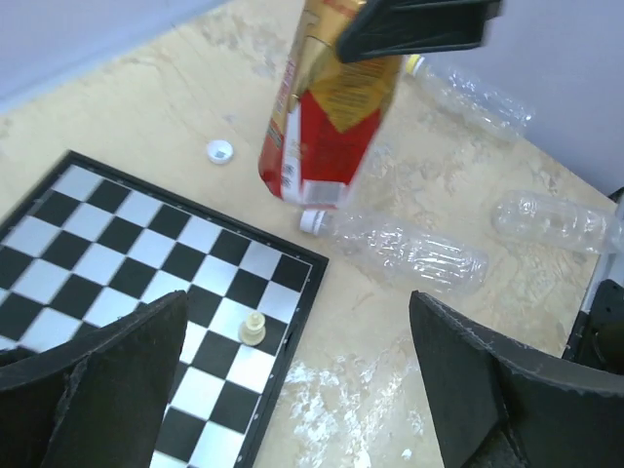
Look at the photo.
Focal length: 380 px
**To move the chessboard seen at (100, 241) off the picture by the shortest route, should it be slid left or right?
(a) left
(b) right**
a

**Would a negative result for the width of the cap seen at (219, 150) minus the width of the bottle seen at (382, 243) indicate a calculation mistake?
(a) yes
(b) no**
b

**If a gripper can open just wide enough to grasp the bottle seen at (382, 243), can it open wide enough to grasp the cap seen at (219, 150)?
(a) yes
(b) no**
a

**Which is horizontally closer to the image's right edge, the bottle seen at (382, 243) or the cap seen at (219, 150)?
(a) the bottle
(b) the cap**
a

**In image coordinates where y increases downward, which object has the smaller y value: the cap seen at (219, 150) or the bottle seen at (382, 243)?
(a) the bottle
(b) the cap**
b

